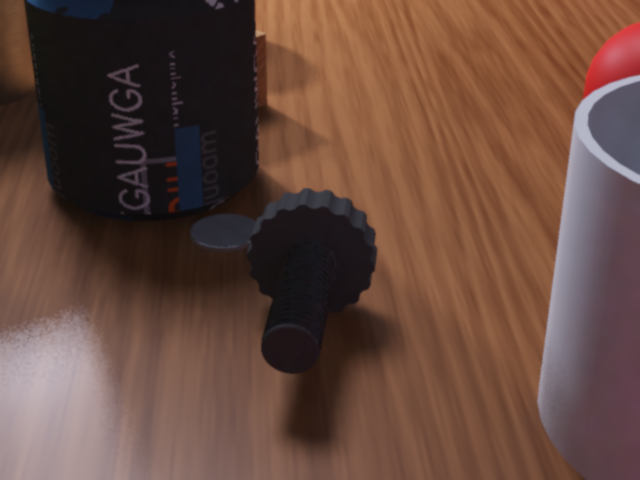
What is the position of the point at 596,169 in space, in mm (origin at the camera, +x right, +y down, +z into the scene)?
(61, -15, 234)

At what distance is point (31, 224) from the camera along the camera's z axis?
1.229 feet

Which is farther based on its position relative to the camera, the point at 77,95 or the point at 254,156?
the point at 254,156

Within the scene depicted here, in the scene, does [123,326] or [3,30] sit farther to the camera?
[3,30]

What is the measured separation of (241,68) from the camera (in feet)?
1.20

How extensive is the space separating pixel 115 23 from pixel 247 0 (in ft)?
0.16

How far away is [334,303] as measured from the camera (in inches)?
12.64

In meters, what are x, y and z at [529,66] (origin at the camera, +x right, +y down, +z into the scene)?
(0.102, -0.084, 0.518)

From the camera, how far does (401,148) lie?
0.43 m

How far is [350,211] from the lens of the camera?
0.31 metres

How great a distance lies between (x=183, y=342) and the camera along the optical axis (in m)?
0.31

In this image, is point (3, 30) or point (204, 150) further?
point (3, 30)

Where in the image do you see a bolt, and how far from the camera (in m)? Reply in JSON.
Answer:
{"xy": [308, 269], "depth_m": 0.297}

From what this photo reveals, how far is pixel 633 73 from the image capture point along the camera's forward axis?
385 mm

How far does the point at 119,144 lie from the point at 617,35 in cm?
19.1

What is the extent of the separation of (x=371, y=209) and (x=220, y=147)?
6.0 centimetres

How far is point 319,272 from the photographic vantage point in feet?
0.98

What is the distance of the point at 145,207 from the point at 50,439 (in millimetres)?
113
